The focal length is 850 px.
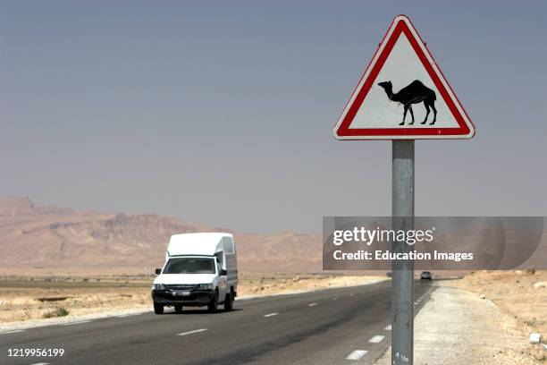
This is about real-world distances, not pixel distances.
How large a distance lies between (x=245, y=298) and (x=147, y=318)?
20.7 m

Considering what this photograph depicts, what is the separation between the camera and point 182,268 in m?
28.2

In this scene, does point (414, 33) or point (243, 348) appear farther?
point (243, 348)

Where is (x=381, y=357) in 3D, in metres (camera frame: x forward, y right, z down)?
(14.27, 1.80, 2.92)

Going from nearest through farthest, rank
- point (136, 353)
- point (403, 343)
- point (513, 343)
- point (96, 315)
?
point (403, 343)
point (136, 353)
point (513, 343)
point (96, 315)

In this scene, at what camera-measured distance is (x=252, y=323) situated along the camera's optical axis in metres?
22.5

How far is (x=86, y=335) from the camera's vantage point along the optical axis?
17.5 metres

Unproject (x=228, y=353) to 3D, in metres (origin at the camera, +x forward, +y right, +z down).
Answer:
(14.38, -0.76, 2.88)

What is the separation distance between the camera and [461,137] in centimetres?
541

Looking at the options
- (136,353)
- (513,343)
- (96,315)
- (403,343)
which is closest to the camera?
(403,343)

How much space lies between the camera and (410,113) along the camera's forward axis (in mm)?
5309

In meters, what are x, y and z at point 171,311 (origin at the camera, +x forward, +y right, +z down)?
(28.89, -3.46, 4.37)

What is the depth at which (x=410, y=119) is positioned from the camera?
5.33 m

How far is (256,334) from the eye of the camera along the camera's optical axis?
18953 mm

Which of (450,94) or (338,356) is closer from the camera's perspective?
(450,94)

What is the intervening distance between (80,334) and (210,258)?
34.4ft

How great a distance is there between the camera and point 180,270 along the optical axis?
28.1 metres

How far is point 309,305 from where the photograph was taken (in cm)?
3459

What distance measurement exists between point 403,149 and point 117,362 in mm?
8459

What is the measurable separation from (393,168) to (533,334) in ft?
45.0

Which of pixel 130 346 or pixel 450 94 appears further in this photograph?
pixel 130 346

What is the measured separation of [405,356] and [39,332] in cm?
1449

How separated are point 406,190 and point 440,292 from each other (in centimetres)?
5301
